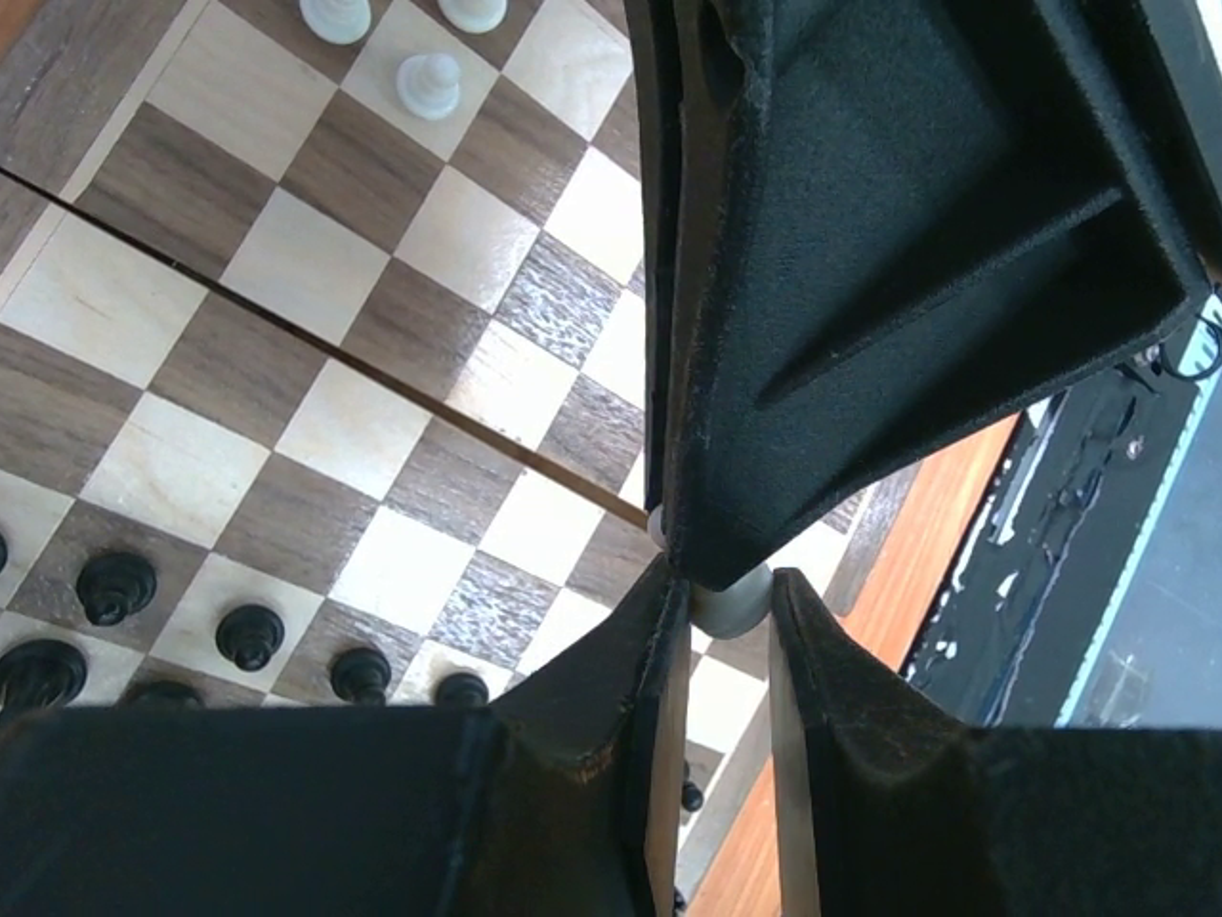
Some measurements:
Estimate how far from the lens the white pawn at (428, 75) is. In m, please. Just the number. 0.212
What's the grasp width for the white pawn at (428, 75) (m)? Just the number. 0.016
